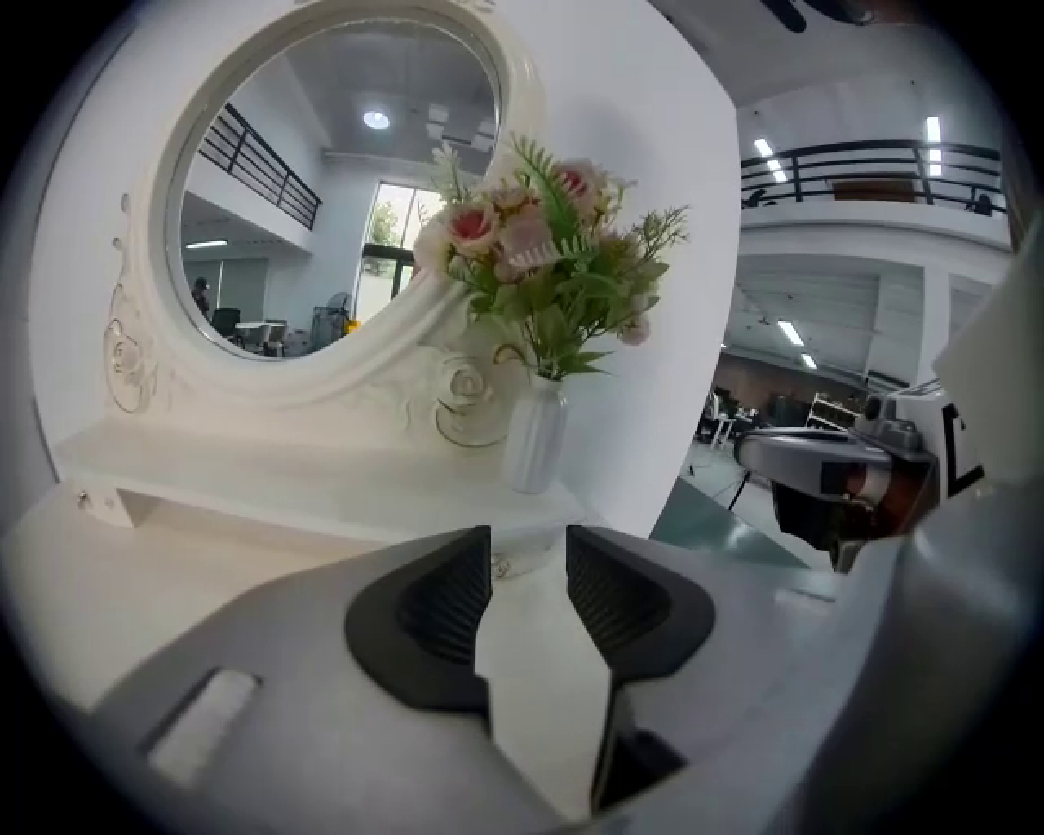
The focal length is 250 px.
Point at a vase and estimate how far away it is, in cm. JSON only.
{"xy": [534, 431], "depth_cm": 24.3}
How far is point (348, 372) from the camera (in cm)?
22.1
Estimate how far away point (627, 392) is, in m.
0.451
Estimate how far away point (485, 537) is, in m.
0.094
